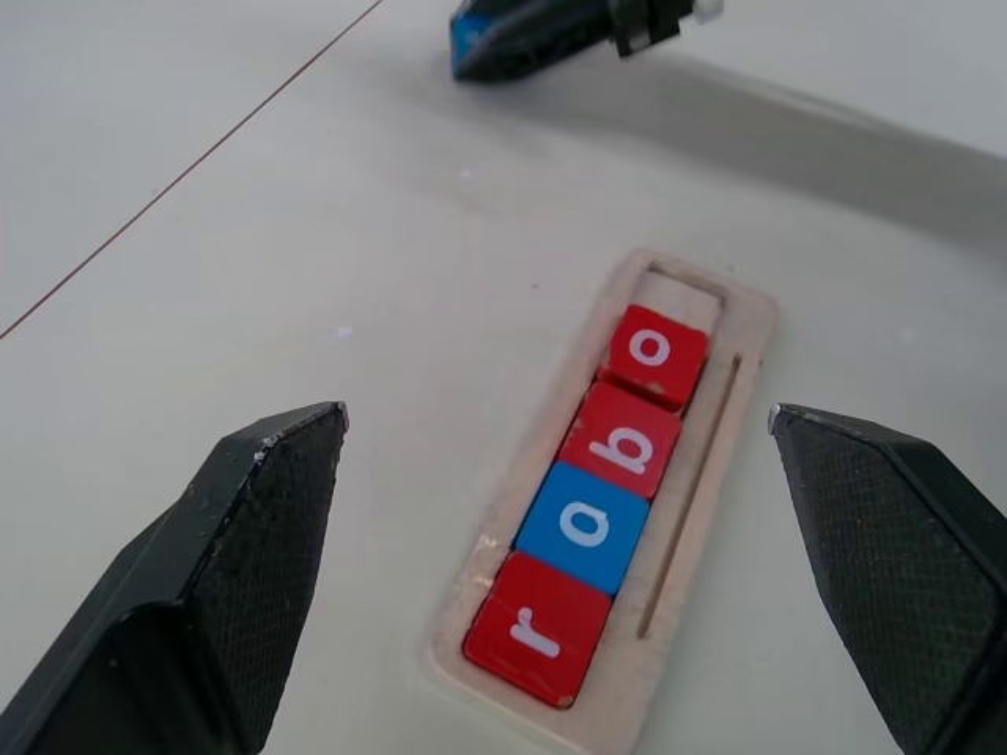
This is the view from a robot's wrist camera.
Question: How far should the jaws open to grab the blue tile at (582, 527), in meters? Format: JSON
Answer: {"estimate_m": 0.030}

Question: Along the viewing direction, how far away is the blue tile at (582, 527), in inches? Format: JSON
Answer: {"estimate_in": 6.9}

